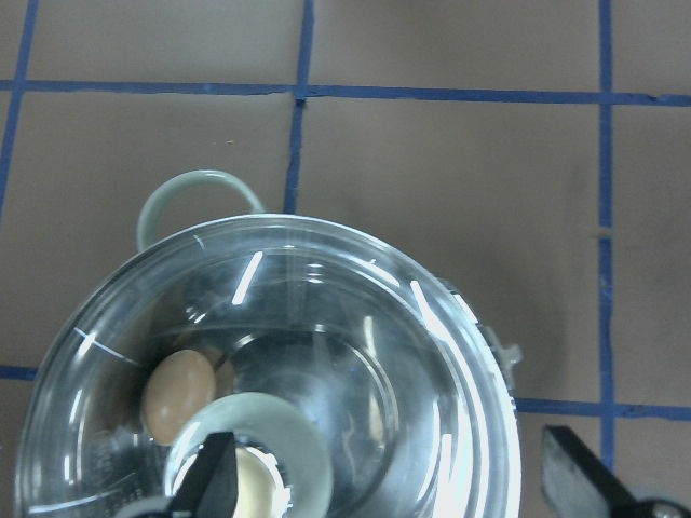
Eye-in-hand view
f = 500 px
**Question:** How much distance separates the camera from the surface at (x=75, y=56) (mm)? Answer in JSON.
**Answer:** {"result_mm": 423}

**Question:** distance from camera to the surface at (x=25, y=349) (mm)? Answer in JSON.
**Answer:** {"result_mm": 390}

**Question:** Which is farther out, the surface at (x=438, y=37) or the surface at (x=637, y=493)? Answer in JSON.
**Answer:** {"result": "surface at (x=438, y=37)"}

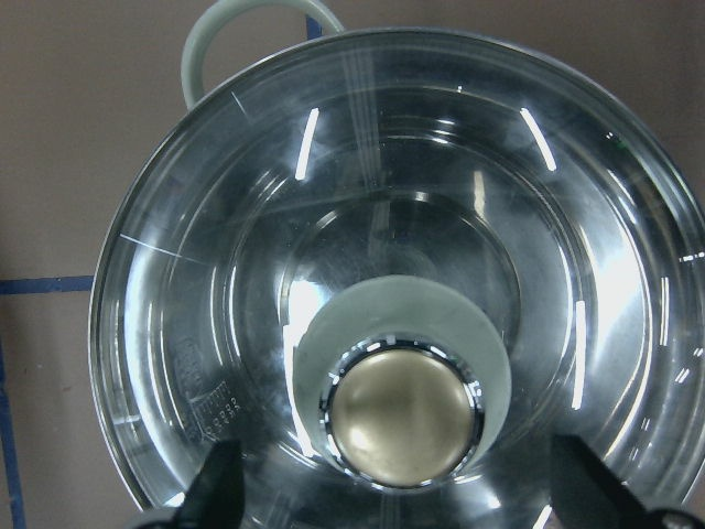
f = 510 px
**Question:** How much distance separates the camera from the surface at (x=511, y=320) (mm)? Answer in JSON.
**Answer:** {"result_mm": 271}

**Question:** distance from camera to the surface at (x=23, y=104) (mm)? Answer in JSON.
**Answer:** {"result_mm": 333}

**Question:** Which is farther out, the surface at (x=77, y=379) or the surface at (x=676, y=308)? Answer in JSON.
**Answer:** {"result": "surface at (x=77, y=379)"}

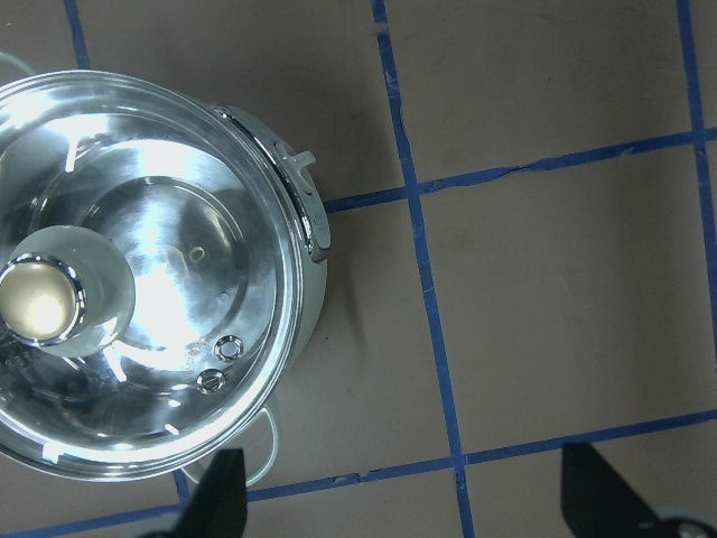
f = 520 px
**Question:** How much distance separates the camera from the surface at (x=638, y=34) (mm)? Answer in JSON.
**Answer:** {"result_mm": 408}

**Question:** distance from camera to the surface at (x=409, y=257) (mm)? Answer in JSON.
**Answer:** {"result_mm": 432}

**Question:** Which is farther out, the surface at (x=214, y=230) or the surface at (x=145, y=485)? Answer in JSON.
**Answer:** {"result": "surface at (x=145, y=485)"}

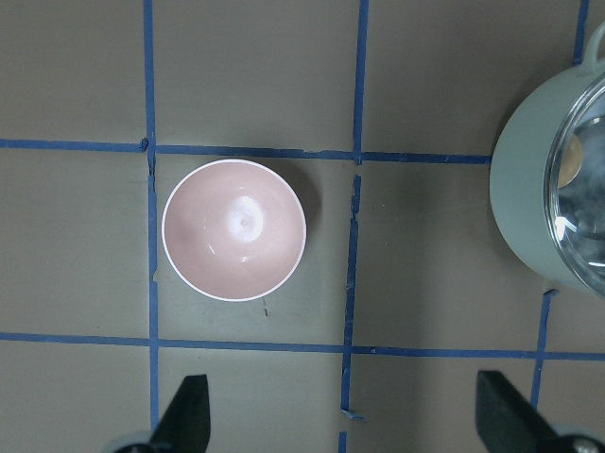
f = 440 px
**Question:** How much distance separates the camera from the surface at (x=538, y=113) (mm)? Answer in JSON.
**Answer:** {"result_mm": 421}

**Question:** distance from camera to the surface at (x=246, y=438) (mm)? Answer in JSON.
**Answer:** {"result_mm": 557}

